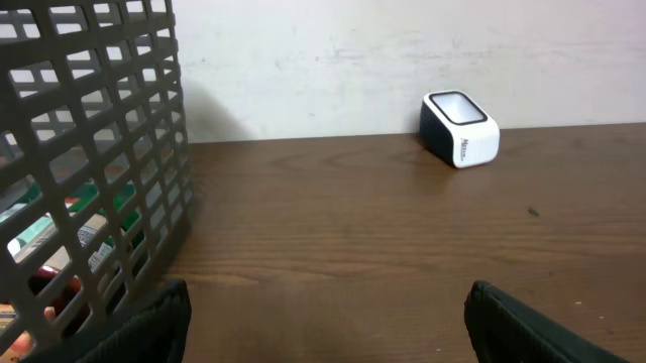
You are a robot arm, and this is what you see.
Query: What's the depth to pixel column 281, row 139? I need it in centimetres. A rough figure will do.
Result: 61 centimeters
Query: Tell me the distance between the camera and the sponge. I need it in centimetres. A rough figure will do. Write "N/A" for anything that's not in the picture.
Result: N/A
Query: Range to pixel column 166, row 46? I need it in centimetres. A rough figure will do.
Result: 28 centimeters
